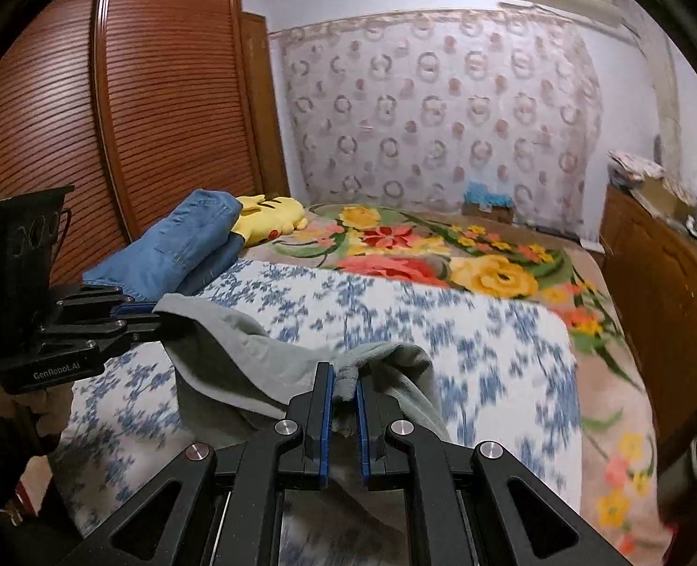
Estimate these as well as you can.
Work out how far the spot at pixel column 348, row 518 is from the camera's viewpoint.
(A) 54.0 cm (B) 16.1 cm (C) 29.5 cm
B
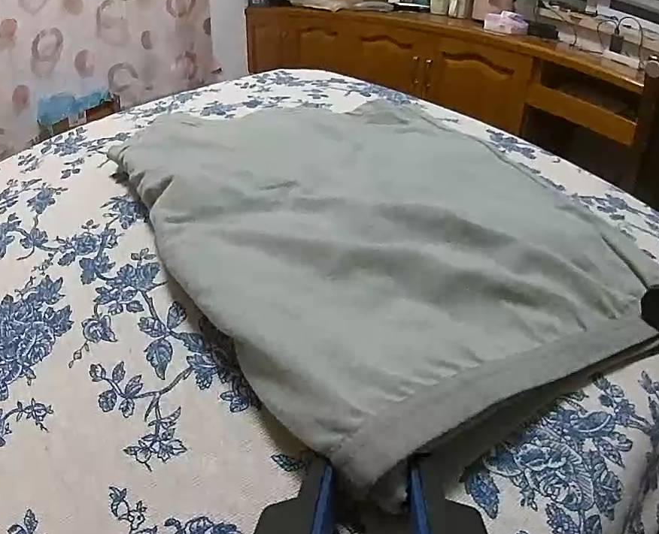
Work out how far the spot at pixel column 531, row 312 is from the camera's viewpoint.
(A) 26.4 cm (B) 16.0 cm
B
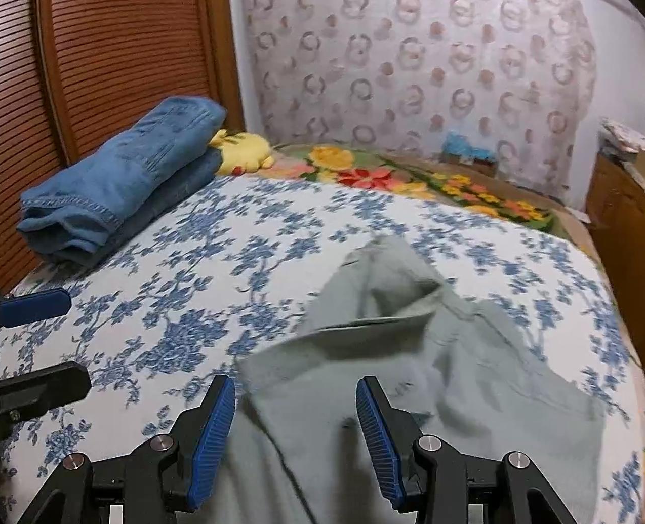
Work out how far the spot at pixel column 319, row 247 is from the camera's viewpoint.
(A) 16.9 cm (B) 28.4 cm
B
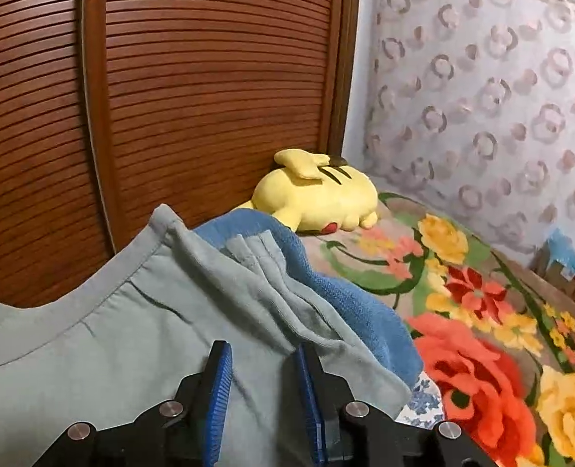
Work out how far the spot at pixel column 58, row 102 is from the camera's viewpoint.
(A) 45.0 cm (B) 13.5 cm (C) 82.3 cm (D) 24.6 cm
A
